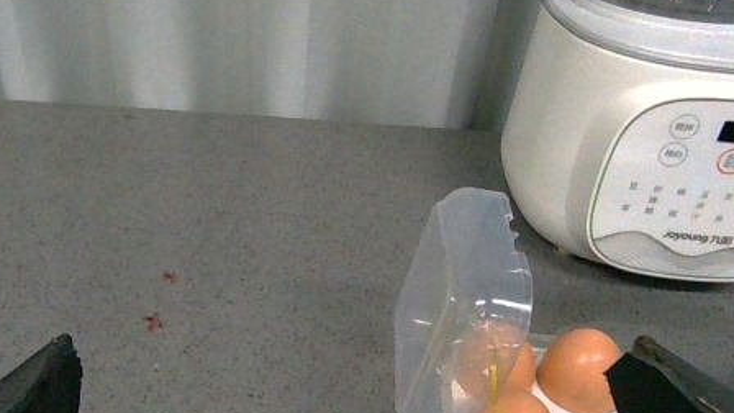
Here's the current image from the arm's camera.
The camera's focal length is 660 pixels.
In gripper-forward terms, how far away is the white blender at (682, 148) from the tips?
29.6 centimeters.

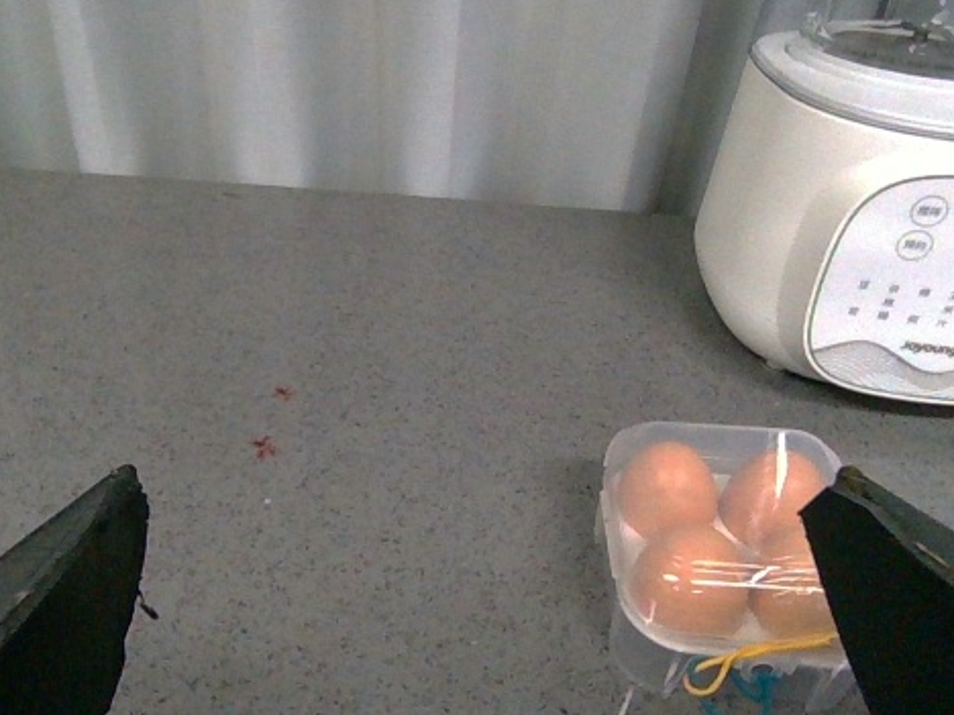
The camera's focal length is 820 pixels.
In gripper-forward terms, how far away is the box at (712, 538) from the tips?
14.7 centimeters.

